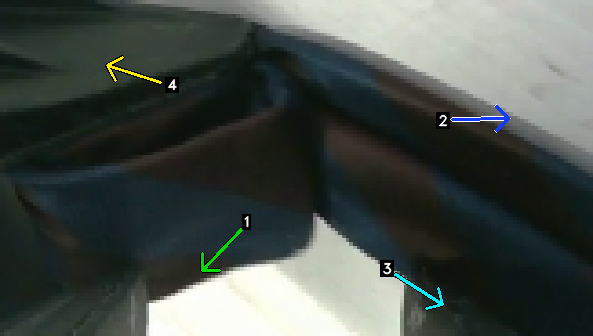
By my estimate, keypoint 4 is 14.3 centimetres from the camera.
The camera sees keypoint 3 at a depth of 11.9 centimetres.
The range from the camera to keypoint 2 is 12.0 centimetres.
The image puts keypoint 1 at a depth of 15.7 centimetres.
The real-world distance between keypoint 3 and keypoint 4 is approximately 7.7 centimetres.
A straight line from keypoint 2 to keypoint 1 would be 7.2 centimetres long.
